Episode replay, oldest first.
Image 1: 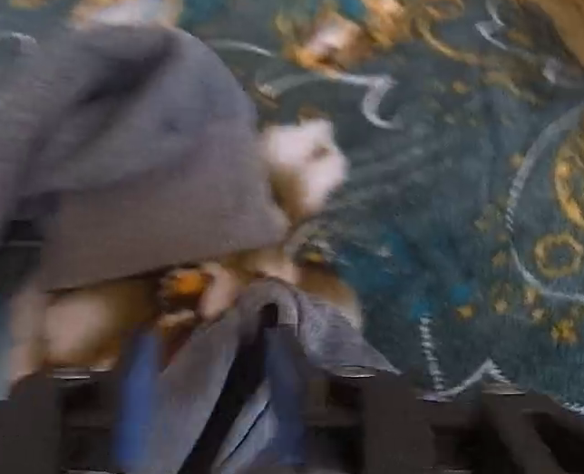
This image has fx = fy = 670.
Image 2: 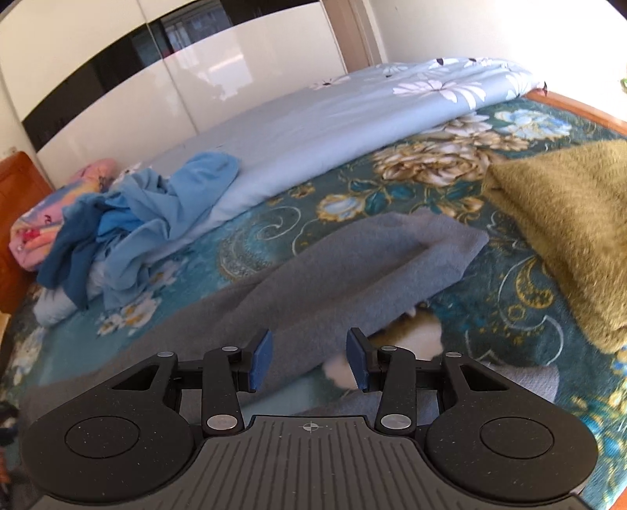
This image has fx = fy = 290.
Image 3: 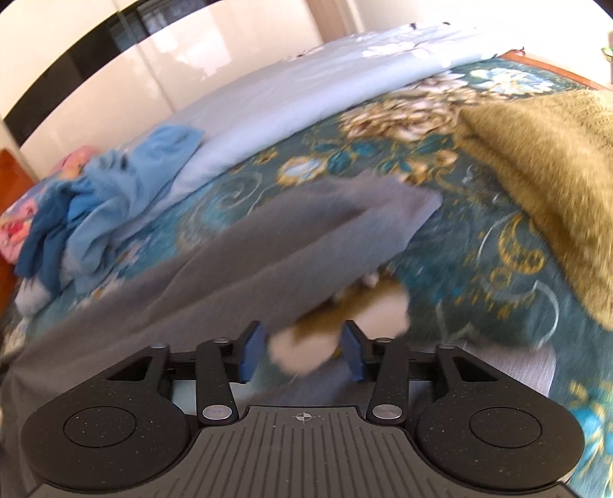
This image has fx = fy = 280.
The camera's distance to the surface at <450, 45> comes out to 44.4 cm.
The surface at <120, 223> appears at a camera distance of 37.4 cm.
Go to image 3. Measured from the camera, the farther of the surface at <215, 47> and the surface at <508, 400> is the surface at <215, 47>.
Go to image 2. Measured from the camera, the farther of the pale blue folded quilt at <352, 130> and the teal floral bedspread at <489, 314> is the pale blue folded quilt.
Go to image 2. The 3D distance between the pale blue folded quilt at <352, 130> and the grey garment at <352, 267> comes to 34.6 cm.
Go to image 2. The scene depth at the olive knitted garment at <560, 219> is 16.1 cm.
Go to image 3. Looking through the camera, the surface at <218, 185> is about 43.6 cm away.
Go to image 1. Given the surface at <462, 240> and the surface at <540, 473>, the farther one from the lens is the surface at <462, 240>.
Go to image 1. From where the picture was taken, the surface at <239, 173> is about 25.3 cm away.
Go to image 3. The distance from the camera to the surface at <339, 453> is 4.5 cm.
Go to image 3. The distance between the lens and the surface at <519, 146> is 14.0 cm.
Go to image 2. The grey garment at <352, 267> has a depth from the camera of 28.6 cm.
